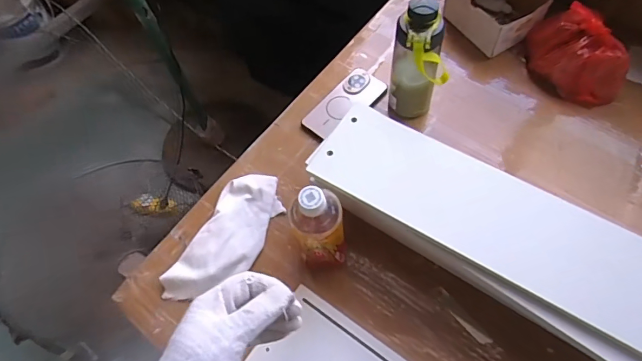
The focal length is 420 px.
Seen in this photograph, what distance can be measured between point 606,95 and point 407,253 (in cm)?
49.0

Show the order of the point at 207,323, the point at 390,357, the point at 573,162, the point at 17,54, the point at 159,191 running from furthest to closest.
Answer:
the point at 17,54 → the point at 159,191 → the point at 573,162 → the point at 390,357 → the point at 207,323

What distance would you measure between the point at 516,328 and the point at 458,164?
23.7 cm

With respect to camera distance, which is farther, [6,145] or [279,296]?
[6,145]

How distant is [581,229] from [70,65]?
234.2 cm

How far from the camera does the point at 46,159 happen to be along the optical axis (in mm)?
2180

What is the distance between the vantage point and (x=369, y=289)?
617 mm

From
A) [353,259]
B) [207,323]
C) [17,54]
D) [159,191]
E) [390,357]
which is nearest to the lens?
[207,323]

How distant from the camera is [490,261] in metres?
0.611

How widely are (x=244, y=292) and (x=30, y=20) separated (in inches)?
83.68

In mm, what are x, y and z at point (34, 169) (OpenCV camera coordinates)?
(-1386, -58, 2147)

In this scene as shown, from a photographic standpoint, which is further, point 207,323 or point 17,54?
point 17,54

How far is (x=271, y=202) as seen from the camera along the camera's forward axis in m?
0.682

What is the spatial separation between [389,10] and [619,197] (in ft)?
1.876

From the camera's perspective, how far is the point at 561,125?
70.4 centimetres

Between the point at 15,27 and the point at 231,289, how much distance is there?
6.854 feet

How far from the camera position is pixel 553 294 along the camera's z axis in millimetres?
580

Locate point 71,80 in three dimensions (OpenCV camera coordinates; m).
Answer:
(-1.244, -0.505, 2.159)

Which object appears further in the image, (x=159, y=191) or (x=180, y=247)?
(x=159, y=191)

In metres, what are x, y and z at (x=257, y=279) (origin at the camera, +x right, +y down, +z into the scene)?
(-0.055, 0.087, 0.381)

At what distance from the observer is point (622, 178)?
666 millimetres

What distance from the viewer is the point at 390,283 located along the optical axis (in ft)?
2.023

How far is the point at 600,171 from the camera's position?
67.9 cm
